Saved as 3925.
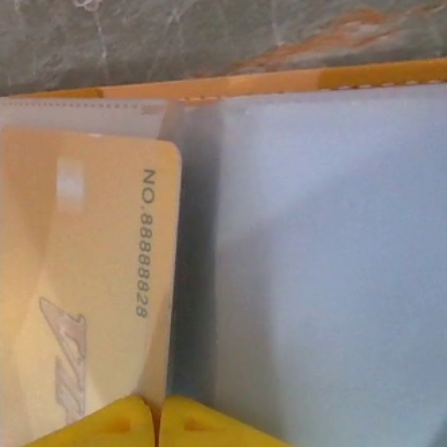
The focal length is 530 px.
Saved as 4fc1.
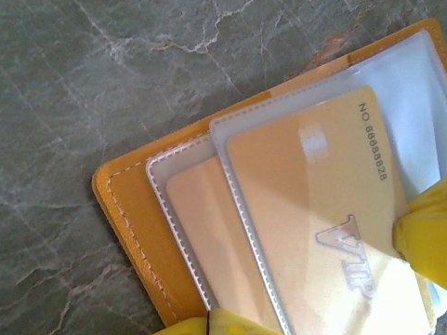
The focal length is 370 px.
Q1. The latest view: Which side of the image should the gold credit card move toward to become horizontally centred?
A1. Left.

